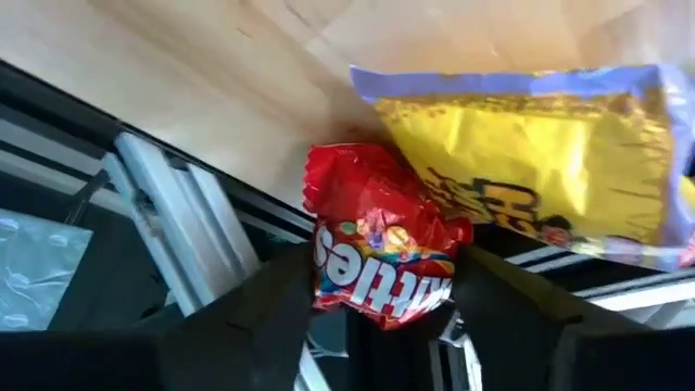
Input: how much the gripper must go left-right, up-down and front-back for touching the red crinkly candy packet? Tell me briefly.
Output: 2 millimetres left, 13 millimetres up and 14 millimetres back in the hand's frame.
